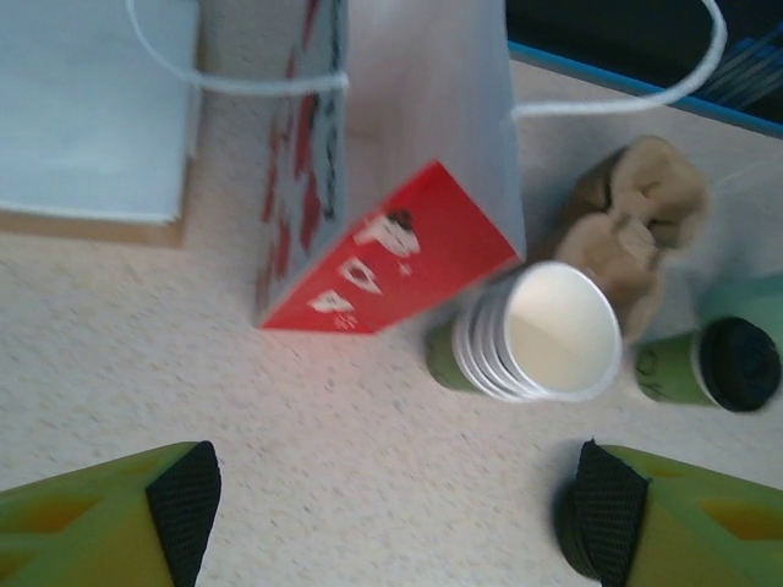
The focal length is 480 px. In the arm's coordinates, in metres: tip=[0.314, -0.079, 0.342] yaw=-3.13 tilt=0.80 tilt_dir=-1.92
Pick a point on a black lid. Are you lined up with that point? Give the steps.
Black lid: pixel (738, 354)
Going straight down, the gripper lands at: (263, 431)
Offset right in the image ~ 0.394 m
Offset up in the image ~ 0.065 m
Image right, in the arm's axes = (cos(yaw), sin(yaw)) = (cos(-3.13), sin(-3.13)) = (-1.000, -0.012)
Image up, in the arm's axes = (-sin(yaw), cos(yaw)) = (0.012, -1.000)
Move = offset right * image right + offset up * image up = 0.394 * (-1.000, -0.012) + 0.065 * (0.012, -1.000) = (-0.393, -0.070) m
New position = tip + move = (0.314, -0.079) + (-0.393, -0.070) = (-0.079, -0.149) m
Distance to move = sqrt((-0.393)**2 + (-0.070)**2) = 0.399 m
Lined up (within 0.02 m)? 0.399 >= 0.02, so no
